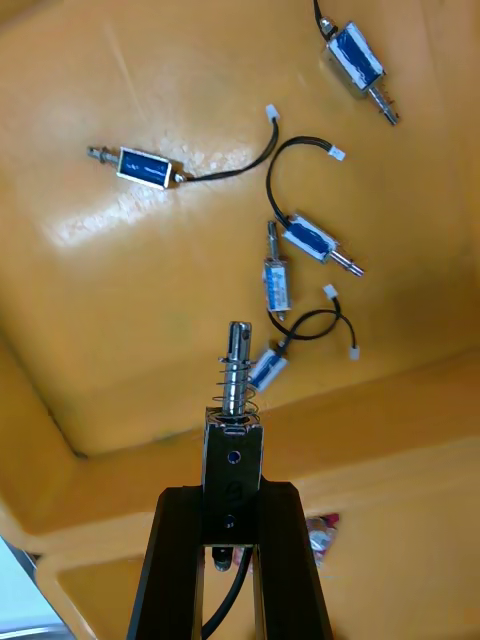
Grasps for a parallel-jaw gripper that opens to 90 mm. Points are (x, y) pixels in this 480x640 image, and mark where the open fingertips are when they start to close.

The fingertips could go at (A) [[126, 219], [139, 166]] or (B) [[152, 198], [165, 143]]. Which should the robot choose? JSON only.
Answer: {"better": "B", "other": "finger_hits_object"}

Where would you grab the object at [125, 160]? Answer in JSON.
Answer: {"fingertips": [[143, 202], [155, 133]]}

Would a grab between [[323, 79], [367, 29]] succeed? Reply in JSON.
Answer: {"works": true}

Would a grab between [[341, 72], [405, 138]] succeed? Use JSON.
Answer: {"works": false, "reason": "finger_hits_object"}

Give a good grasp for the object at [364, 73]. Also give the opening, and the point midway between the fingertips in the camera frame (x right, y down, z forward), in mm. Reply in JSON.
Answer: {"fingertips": [[336, 109], [394, 53]], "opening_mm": 37, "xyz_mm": [69, -117, 199]}

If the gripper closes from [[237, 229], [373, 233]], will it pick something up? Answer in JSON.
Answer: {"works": true}

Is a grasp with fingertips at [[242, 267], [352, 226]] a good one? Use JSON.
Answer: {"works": true}

